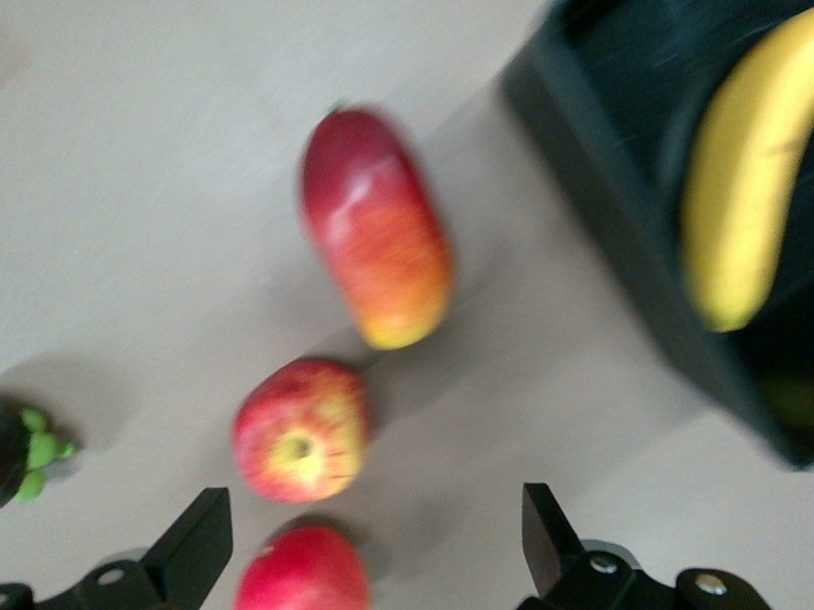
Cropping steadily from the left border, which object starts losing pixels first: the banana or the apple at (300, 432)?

the apple

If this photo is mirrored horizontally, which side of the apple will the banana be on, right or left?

left

